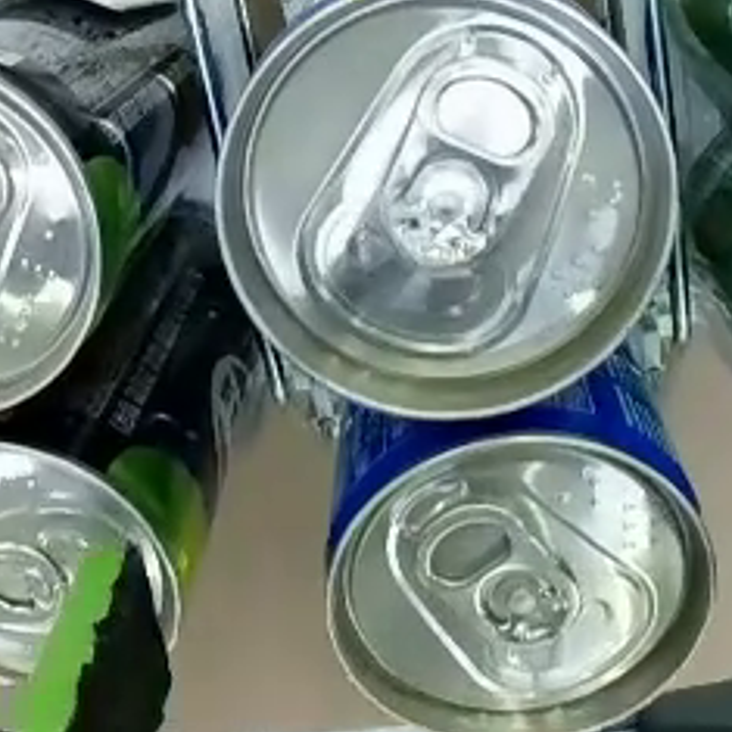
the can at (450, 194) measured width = 2.0 in
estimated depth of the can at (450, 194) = 4.8 in
